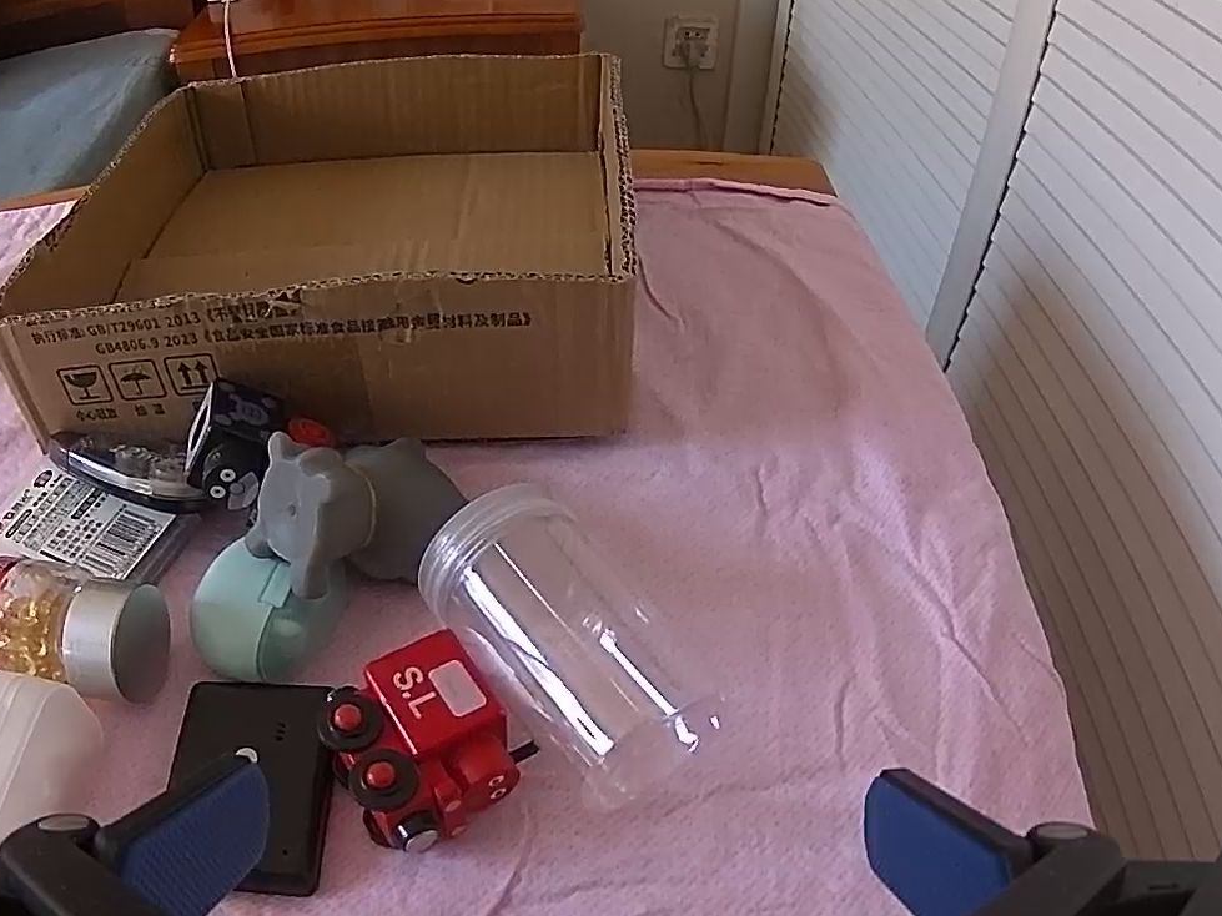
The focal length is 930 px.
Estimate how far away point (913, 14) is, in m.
0.806
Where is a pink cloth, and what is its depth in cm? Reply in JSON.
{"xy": [798, 496], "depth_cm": 34.5}
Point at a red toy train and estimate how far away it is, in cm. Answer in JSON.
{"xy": [423, 744], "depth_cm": 24.7}
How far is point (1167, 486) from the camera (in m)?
0.465
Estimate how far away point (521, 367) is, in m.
0.328
